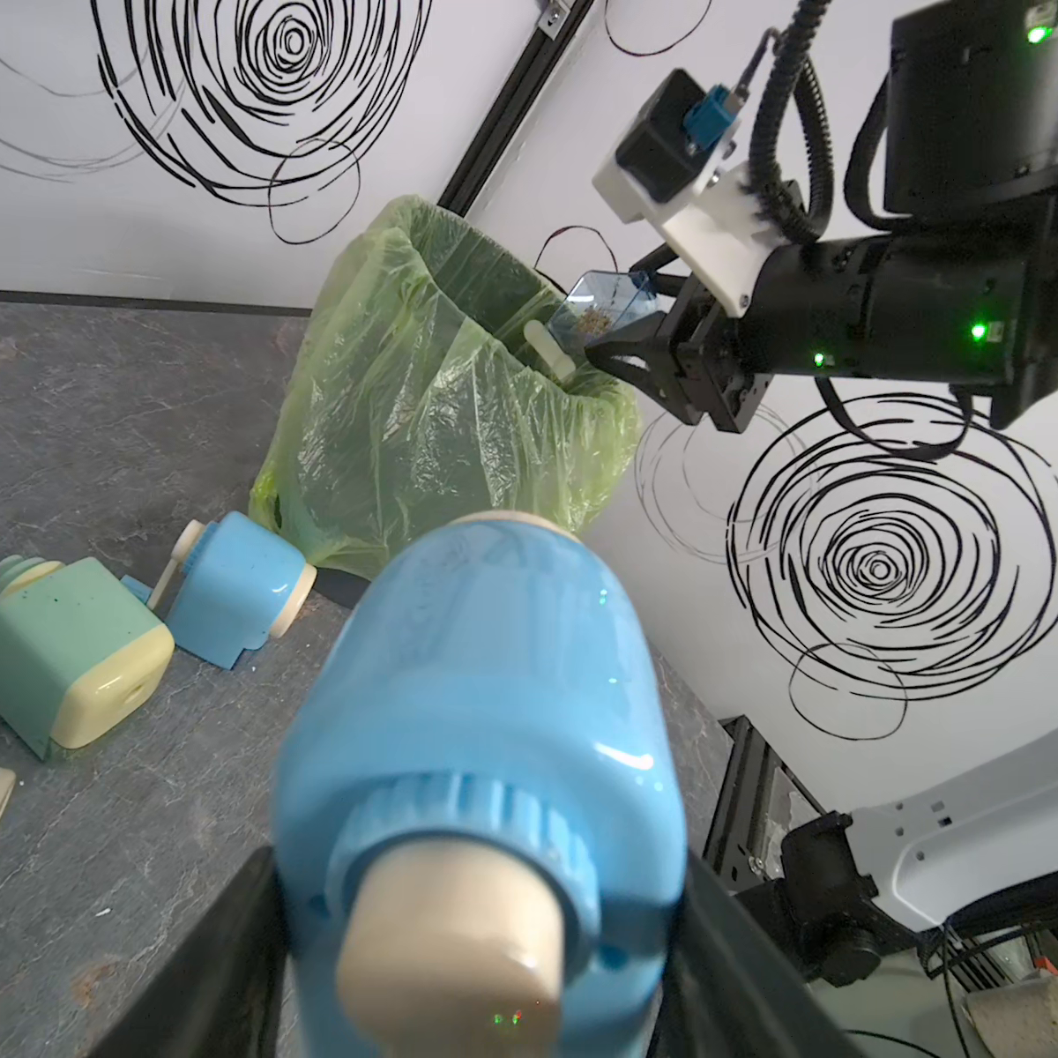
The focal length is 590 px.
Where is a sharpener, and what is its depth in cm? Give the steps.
Position in the image: (488, 686)
Edges: (275, 784), (678, 784)
Size in pixels = 678 - 275 = 403 px
Actual size ~ 5.1 cm
Depth = focal length * actual size / size in pixels = 590 * 5.1 / 403 = 7.5 cm
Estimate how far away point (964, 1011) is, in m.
0.659
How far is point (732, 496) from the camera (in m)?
0.722
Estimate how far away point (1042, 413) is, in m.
0.562
